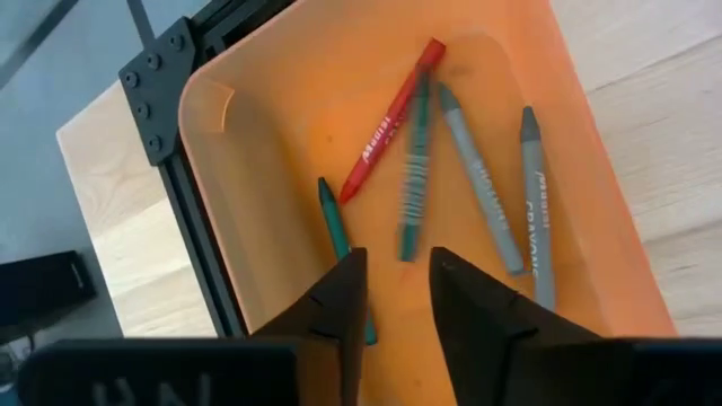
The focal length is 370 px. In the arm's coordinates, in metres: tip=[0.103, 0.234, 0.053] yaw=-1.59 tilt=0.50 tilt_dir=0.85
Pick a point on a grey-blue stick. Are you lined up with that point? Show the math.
Grey-blue stick: at (477, 173)
Spot straight below the gripper: (440, 242)
Offset right in the image ≈ 0.017 m
Offset up in the image ≈ 0.031 m
Image right, in the arm's axes = (cos(yaw), sin(yaw)) = (cos(-1.59), sin(-1.59)) = (-0.019, -1.000)
Image up, in the arm's axes = (-sin(yaw), cos(yaw)) = (1.000, -0.019)
Move = offset right · image right + offset up · image up = 0.017 · (-0.019, -1.000) + 0.031 · (1.000, -0.019) = (0.031, -0.018) m
Target = tip + move = (0.103, 0.234) + (0.031, -0.018) = (0.134, 0.216) m
Distance to move = √(0.031² + (-0.018)²) = 0.036 m
Lined up (within 0.02 m)? 0.036 ≥ 0.02, so no
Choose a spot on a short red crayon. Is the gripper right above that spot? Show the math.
Short red crayon: at (430, 58)
Spot straight below the gripper: (440, 242)
Offset right in the image ≈ -0.004 m
Offset up in the image ≈ 0.083 m
Image right, in the arm's axes = (cos(yaw), sin(yaw)) = (cos(-1.59), sin(-1.59)) = (-0.019, -1.000)
Image up, in the arm's axes = (-sin(yaw), cos(yaw)) = (1.000, -0.019)
Move = offset right · image right + offset up · image up = -0.004 · (-0.019, -1.000) + 0.083 · (1.000, -0.019) = (0.083, 0.002) m
Target = tip + move = (0.103, 0.234) + (0.083, 0.002) = (0.186, 0.236) m
Distance to move = √(0.083² + 0.002²) = 0.083 m
Lined up (within 0.02 m)? 0.083 ≥ 0.02, so no
